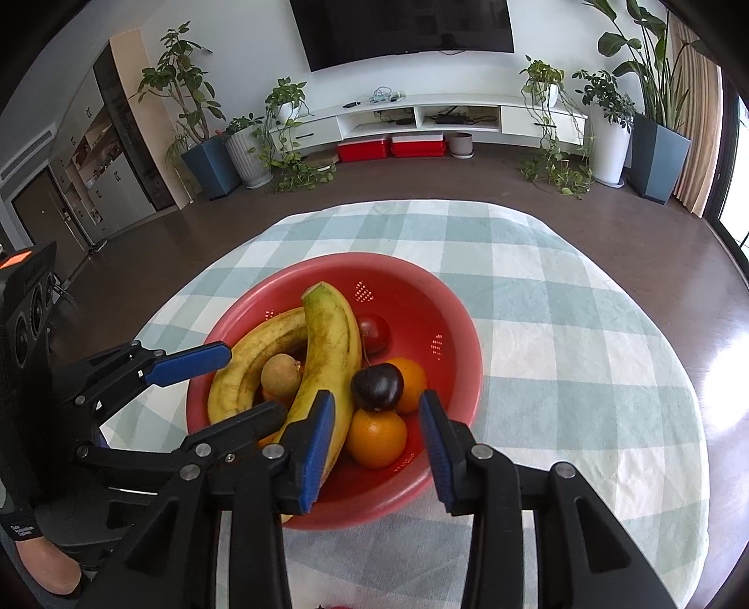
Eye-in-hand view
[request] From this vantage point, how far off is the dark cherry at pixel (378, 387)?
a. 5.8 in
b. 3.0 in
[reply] a
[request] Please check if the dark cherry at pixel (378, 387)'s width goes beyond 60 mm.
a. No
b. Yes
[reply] a
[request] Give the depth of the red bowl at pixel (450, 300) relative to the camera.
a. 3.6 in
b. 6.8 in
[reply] b
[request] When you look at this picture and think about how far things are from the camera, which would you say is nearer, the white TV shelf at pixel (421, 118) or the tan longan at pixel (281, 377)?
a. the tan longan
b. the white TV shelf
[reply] a
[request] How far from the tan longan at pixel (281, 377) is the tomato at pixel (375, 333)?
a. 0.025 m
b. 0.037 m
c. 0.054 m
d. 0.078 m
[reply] d
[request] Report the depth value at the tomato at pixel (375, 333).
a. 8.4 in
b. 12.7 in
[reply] a
